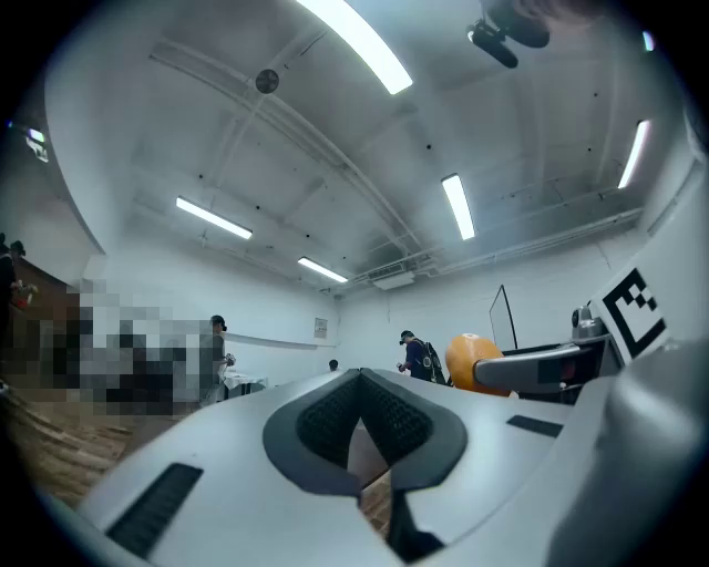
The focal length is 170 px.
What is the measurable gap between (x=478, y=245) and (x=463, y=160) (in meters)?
2.17

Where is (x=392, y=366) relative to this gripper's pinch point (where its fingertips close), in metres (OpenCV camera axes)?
(0.894, 2.027, 3.847)

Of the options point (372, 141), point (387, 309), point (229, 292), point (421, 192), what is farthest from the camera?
point (387, 309)

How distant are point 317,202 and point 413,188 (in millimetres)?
1672

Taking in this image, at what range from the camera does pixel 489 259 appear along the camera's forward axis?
2.87 meters

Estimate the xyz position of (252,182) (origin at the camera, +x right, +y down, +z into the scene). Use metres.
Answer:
(-1.699, -1.653, 2.215)

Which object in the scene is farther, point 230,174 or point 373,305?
point 373,305

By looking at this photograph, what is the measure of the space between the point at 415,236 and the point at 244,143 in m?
3.60

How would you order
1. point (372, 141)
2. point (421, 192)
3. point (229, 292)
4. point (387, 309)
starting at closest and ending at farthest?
point (372, 141) < point (421, 192) < point (229, 292) < point (387, 309)

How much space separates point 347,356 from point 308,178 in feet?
15.21

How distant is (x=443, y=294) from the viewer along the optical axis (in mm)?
3760

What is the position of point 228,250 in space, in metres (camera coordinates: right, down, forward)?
(-2.915, -0.756, 3.245)

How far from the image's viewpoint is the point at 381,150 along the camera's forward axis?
1992mm

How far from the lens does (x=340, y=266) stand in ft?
14.67

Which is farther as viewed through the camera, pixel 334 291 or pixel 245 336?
pixel 334 291

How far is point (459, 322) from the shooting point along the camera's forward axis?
3.36 meters

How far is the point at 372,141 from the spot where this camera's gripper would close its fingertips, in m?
2.69

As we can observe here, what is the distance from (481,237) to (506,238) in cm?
66.5

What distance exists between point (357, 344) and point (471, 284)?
11.323ft

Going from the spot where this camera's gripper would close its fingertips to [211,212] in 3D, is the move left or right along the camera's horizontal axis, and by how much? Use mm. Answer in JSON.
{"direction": "left", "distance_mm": 2155}

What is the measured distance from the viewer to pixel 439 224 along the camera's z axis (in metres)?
3.24

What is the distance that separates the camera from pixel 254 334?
3.48m

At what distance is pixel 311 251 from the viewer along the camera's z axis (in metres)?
3.84

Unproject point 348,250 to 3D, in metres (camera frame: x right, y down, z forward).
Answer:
(-0.209, -0.806, 4.017)

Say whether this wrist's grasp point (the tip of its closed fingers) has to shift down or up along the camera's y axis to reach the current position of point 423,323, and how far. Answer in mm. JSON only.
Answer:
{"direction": "down", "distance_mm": 914}

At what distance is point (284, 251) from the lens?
3.81 metres
